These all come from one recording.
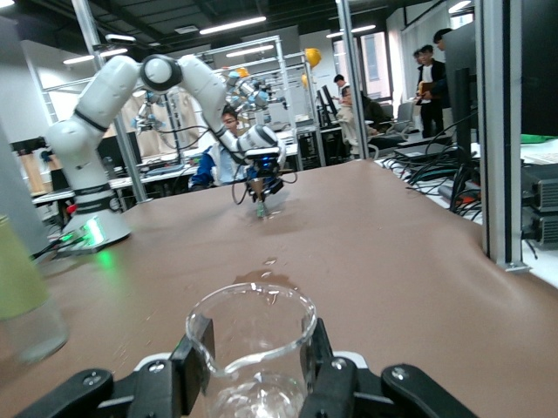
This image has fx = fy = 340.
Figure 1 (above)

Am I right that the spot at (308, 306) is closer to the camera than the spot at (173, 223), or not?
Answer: Yes
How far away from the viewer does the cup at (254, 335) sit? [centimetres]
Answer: 15.3 centimetres
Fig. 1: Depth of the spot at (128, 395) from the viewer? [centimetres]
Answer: 10.6 centimetres
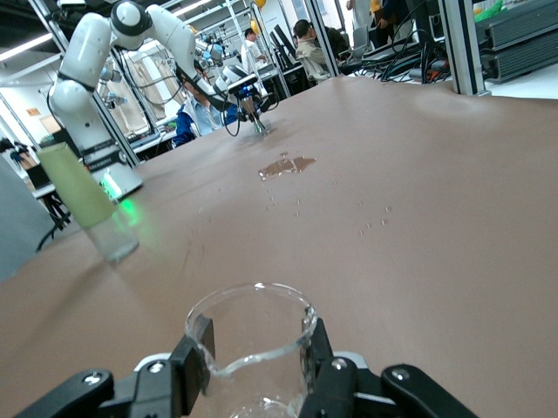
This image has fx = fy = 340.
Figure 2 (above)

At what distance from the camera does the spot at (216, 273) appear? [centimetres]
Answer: 46.4 centimetres
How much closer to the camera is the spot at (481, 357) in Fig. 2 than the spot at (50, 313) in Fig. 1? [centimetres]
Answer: 32.4 centimetres
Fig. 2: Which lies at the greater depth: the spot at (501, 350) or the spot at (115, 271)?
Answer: The spot at (115, 271)
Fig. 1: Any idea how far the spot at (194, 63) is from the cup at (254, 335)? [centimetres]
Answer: 110.6 centimetres
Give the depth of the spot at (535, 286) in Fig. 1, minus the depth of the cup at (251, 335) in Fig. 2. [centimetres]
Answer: 31.2 centimetres
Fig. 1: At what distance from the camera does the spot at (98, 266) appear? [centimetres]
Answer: 92.2 centimetres
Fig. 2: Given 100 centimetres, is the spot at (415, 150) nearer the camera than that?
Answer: Yes
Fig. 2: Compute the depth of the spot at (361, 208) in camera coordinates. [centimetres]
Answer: 46.2 centimetres
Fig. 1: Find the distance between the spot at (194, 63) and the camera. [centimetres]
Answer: 108.5 centimetres
